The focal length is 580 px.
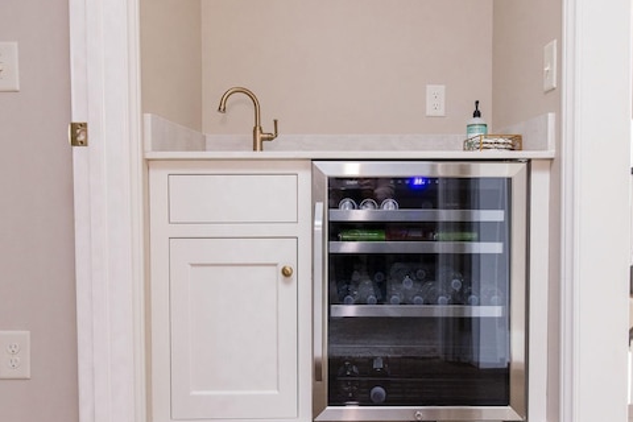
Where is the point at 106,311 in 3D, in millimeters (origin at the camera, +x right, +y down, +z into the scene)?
(-533, 258, 1505)

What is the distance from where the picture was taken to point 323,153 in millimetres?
1680

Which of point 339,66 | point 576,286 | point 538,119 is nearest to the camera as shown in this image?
point 576,286

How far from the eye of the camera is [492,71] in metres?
2.26

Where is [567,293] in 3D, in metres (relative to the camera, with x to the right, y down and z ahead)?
(0.65, 0.21, 1.45)

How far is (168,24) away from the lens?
1.89m

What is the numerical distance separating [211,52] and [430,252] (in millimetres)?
1224

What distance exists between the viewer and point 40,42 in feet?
5.36

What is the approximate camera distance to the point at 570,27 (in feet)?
4.75

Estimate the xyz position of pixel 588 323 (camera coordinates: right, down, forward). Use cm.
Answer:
(70, 29, 143)

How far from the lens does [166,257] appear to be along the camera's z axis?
1697 mm

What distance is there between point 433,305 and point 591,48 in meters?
0.82

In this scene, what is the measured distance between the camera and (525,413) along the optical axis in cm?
163

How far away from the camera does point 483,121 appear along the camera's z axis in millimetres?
2068

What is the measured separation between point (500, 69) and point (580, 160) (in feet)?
2.71

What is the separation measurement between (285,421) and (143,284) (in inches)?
22.5

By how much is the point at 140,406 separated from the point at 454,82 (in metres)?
1.62

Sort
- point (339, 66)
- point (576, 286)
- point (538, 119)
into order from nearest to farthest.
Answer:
1. point (576, 286)
2. point (538, 119)
3. point (339, 66)

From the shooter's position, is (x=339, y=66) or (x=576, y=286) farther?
(x=339, y=66)

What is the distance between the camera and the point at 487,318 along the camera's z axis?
5.51ft

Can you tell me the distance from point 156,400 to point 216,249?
47 centimetres

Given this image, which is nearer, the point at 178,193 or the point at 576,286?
the point at 576,286
